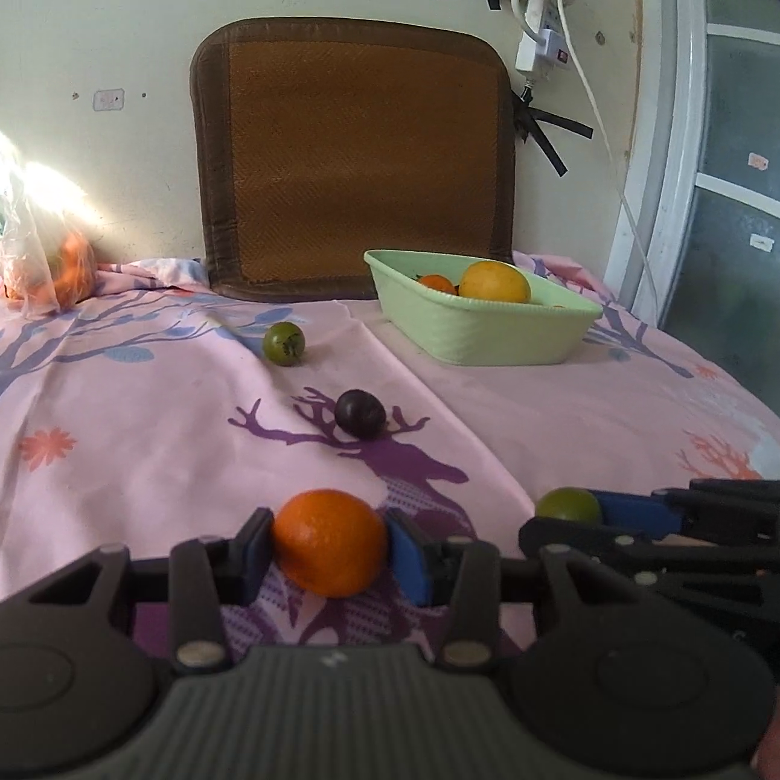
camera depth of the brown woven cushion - 16.7 inches.
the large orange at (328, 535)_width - 1.4 inches.
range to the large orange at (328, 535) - 5.1 inches.
